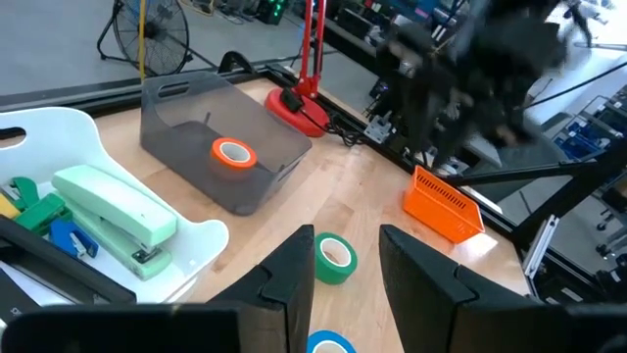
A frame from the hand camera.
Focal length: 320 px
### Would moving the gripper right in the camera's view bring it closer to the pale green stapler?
No

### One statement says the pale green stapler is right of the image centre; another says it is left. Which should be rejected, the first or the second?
The first

